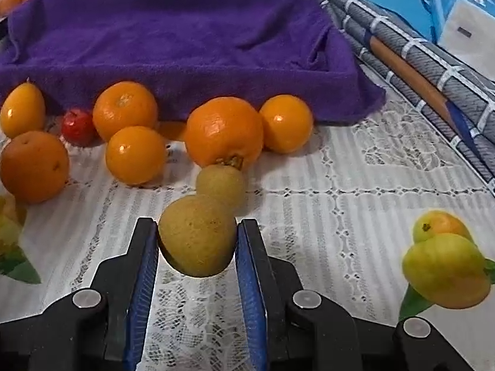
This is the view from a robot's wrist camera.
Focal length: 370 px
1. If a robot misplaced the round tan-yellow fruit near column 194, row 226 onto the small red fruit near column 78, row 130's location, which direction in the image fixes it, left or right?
right
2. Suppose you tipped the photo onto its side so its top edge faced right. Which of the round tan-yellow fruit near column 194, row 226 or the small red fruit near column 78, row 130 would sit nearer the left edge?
the round tan-yellow fruit
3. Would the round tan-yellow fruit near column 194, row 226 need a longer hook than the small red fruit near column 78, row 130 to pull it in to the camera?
no
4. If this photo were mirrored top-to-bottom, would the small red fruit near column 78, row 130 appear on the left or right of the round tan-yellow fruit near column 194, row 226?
left
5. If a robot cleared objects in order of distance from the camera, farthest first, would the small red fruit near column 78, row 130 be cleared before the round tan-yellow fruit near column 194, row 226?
yes
